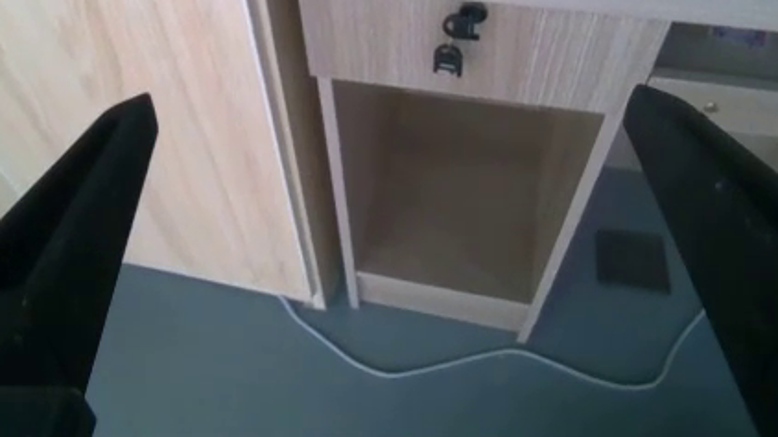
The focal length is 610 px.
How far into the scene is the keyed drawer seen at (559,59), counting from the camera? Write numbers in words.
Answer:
forty-eight centimetres
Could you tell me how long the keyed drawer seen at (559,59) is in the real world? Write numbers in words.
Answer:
twenty-seven centimetres
